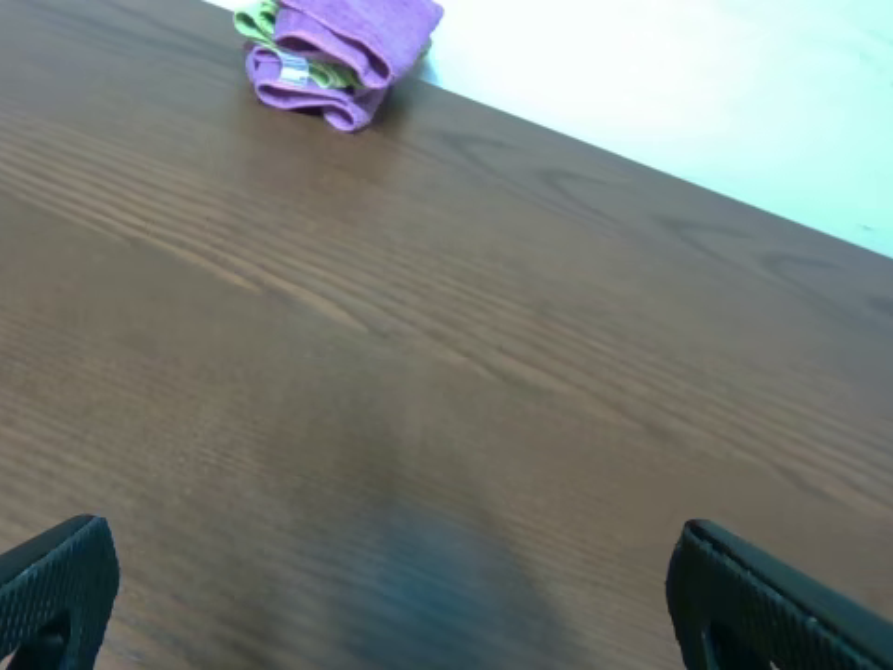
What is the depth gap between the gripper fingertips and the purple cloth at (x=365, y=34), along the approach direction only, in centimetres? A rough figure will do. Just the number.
39
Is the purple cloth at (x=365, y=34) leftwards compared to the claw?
Yes.
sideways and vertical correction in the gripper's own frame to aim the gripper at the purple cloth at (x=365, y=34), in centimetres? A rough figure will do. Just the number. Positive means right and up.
-2, 8
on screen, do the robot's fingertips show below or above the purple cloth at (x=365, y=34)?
Below.
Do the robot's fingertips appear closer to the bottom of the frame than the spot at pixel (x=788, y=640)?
No.
